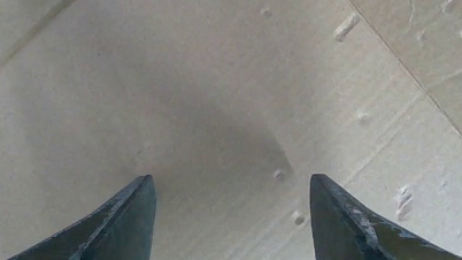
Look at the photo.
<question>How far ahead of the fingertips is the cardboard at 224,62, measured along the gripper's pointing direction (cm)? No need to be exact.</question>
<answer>4</answer>
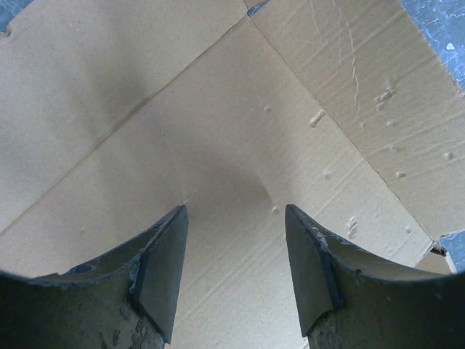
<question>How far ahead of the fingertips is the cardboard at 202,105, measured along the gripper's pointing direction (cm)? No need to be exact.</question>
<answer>5</answer>
